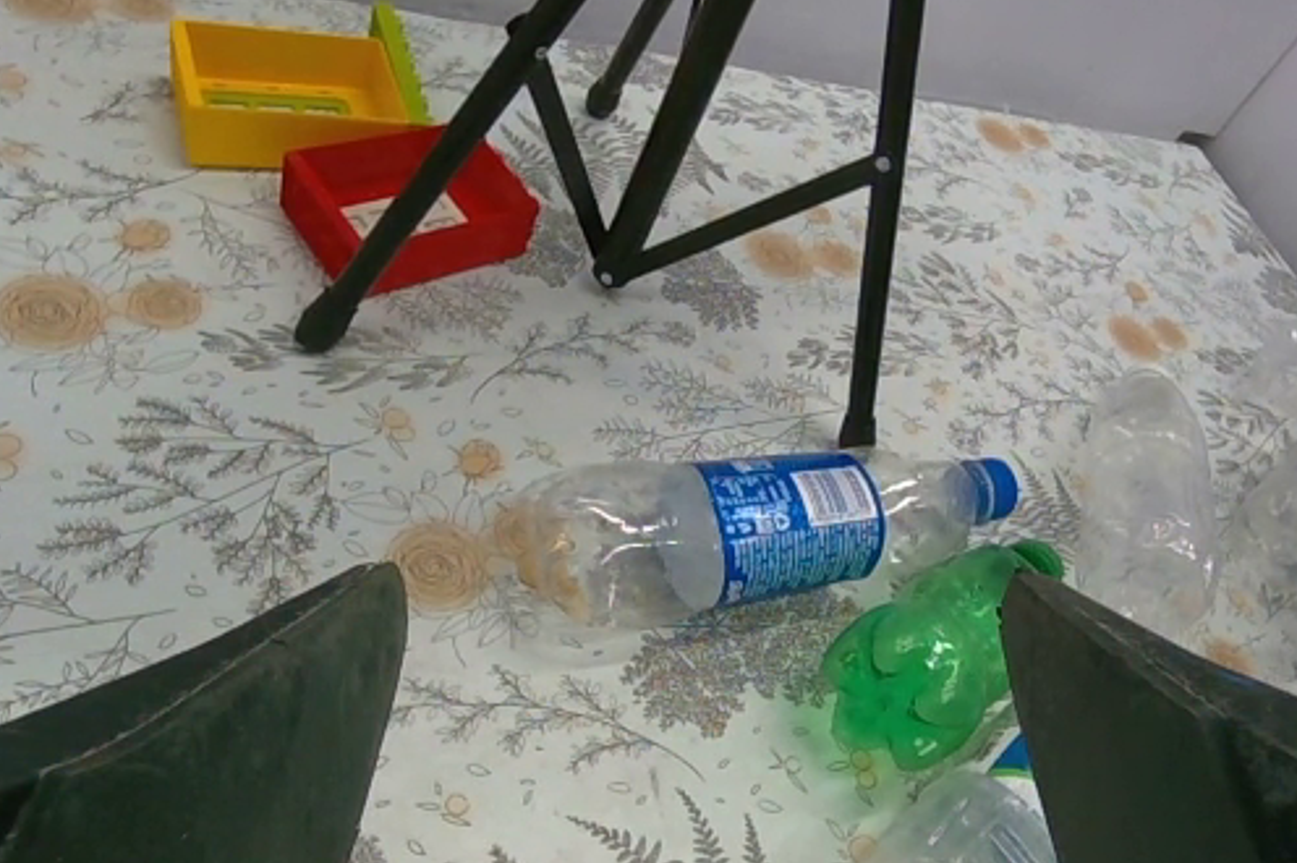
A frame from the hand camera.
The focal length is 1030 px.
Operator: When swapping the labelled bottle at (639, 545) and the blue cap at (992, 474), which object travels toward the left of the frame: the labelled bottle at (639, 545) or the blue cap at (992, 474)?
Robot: The blue cap.
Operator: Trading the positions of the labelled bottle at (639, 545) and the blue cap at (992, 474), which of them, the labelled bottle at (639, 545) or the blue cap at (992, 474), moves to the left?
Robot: The blue cap.
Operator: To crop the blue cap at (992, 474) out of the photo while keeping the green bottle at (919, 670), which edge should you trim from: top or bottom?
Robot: Top.
